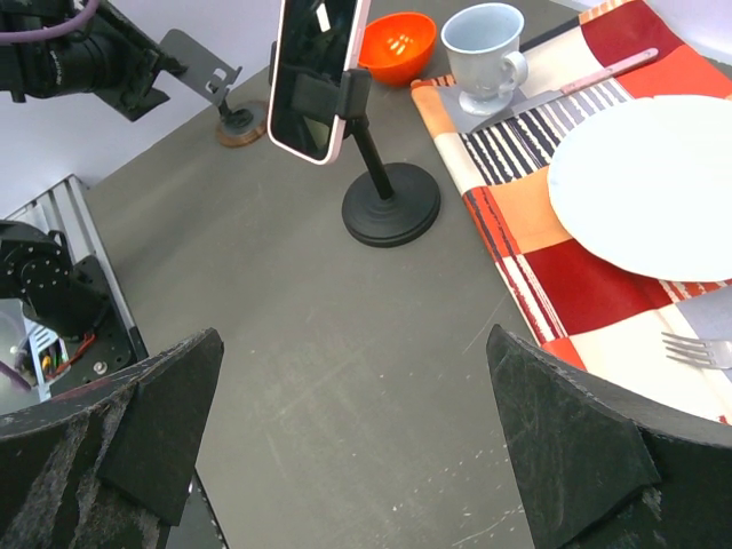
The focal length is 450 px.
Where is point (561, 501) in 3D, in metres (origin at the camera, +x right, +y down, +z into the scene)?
(0.043, 0.049, 0.097)

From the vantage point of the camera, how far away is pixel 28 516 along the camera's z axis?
63 millimetres

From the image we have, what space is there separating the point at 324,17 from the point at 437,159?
246 mm

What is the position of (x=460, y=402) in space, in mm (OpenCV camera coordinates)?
(82, 107, 386)

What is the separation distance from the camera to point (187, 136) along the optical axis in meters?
0.694

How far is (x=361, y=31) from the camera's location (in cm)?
31.0

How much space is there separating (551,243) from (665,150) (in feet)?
0.477

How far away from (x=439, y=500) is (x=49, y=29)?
0.512 metres

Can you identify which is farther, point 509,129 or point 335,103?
point 509,129

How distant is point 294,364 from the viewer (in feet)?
1.465

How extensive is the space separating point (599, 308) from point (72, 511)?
1.333 feet

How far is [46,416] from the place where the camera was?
0.253 ft

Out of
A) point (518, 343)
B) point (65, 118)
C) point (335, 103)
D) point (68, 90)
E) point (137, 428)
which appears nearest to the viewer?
point (137, 428)

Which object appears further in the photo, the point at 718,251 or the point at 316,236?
the point at 316,236

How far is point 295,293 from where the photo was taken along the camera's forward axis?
0.489m

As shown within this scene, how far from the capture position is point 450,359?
40.7 centimetres

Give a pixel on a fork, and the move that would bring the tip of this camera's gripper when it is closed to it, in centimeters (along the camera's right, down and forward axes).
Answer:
(698, 349), offset (26.9, 3.7, 20.4)

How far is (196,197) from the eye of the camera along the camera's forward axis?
24.21 inches
